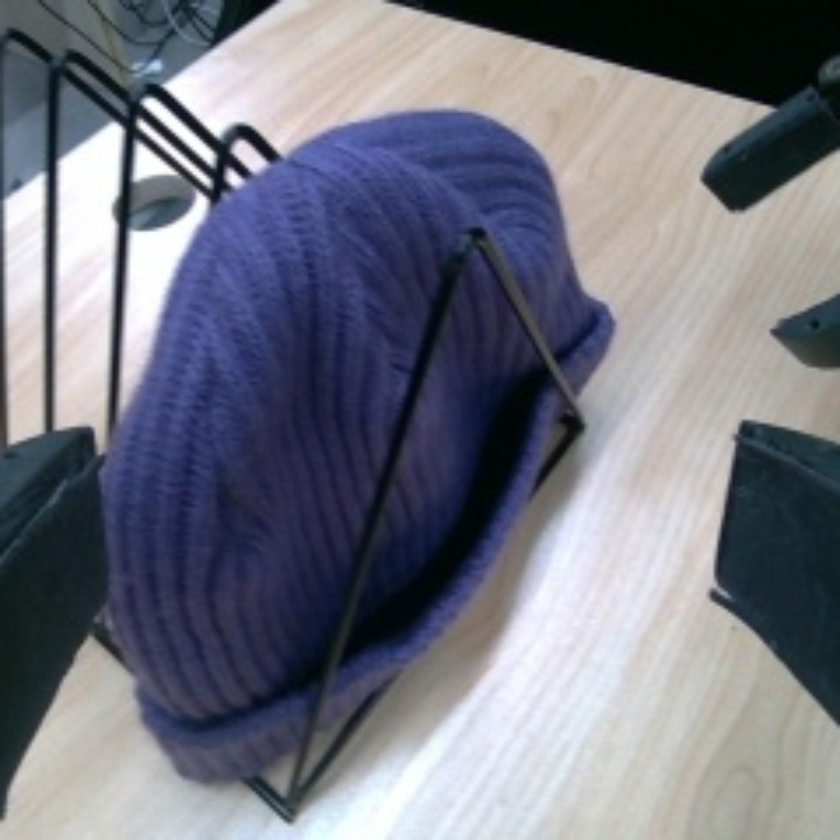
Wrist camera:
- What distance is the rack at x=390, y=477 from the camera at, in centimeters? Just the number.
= 16.8
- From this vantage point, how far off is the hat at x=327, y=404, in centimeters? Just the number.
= 16.7
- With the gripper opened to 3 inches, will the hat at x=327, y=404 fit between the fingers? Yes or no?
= No.
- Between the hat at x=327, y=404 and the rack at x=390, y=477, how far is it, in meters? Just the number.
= 0.021
